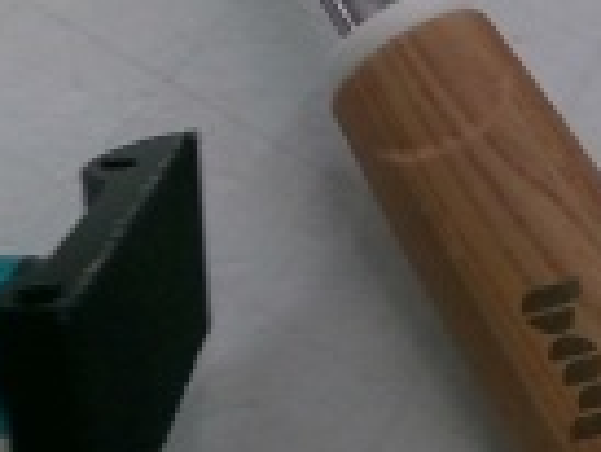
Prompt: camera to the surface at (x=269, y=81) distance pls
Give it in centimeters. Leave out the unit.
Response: 13.1

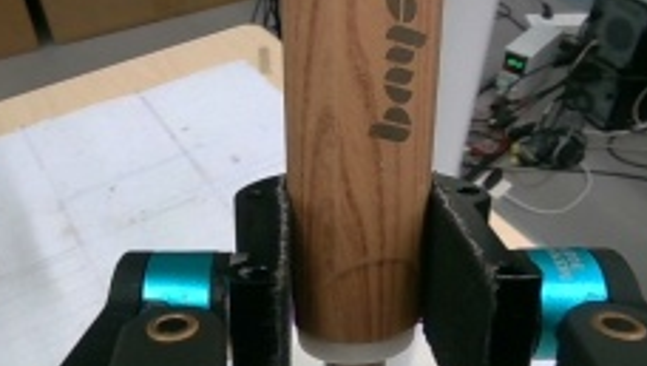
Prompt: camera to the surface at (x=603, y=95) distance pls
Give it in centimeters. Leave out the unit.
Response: 167.2

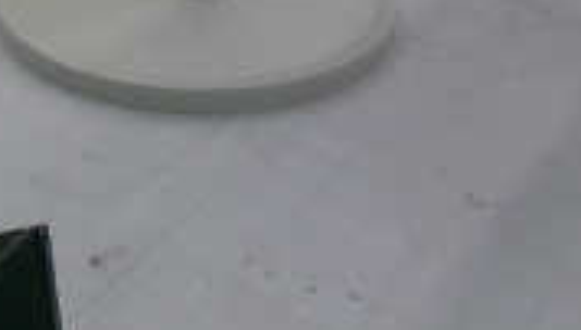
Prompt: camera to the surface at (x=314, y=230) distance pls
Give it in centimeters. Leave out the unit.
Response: 26.7

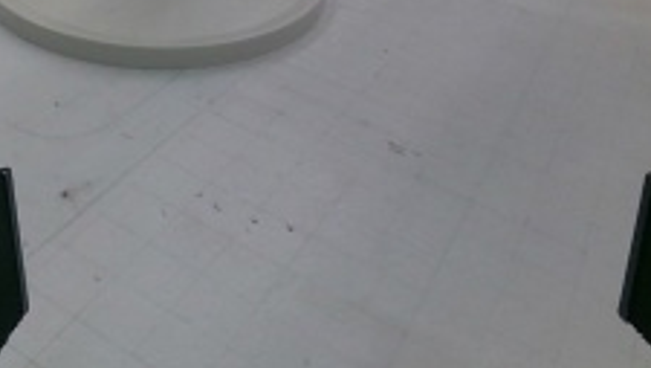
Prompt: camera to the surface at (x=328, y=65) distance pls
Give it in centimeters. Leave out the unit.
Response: 34.3

